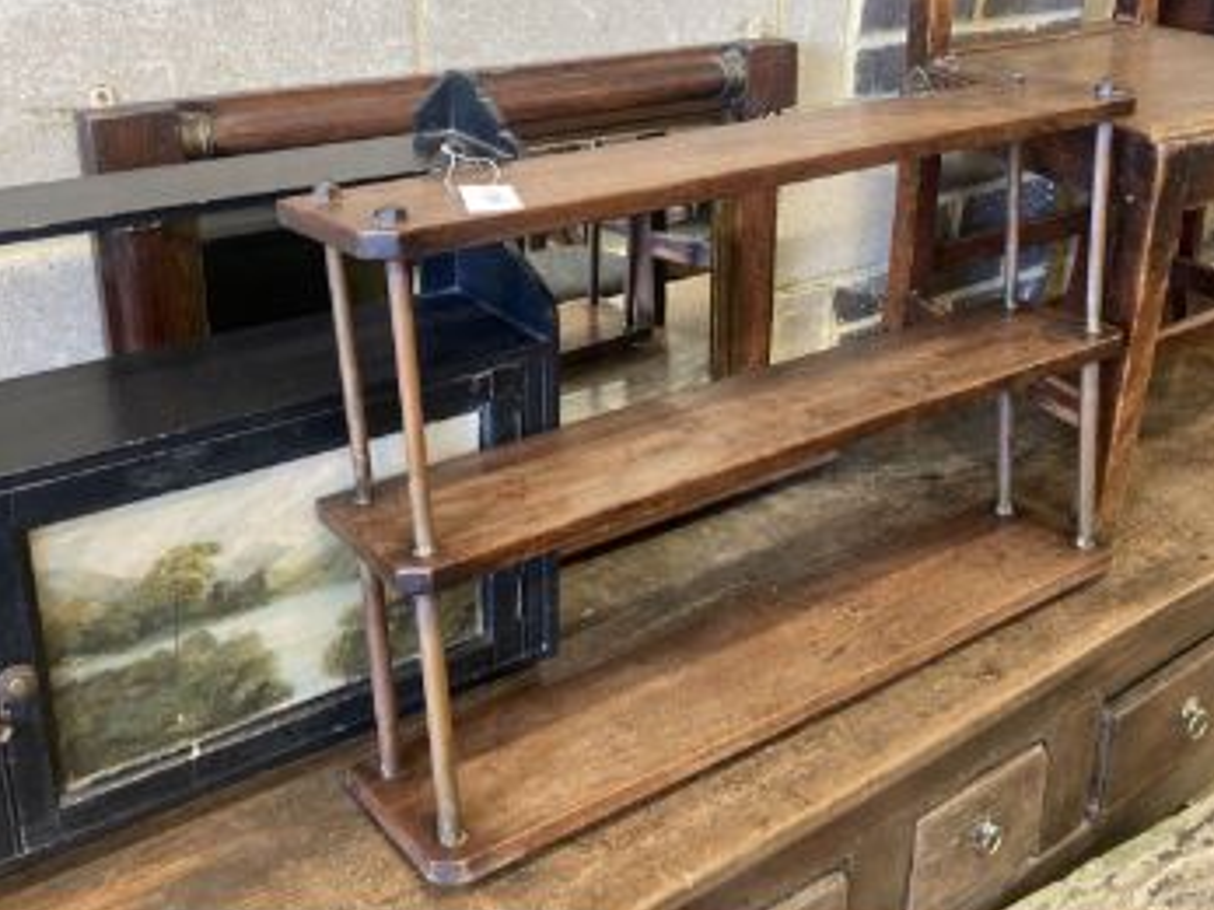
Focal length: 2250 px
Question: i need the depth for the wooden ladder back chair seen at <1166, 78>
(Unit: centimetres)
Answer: 248.2cm

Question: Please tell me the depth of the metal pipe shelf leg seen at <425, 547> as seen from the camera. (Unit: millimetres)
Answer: 1819mm

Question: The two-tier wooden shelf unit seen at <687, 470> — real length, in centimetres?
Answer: 92.5cm

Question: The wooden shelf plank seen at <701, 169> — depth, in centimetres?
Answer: 189.5cm

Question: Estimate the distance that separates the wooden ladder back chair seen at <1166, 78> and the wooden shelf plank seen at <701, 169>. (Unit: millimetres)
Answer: 802mm

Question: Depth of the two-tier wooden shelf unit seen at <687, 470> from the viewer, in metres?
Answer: 1.957m

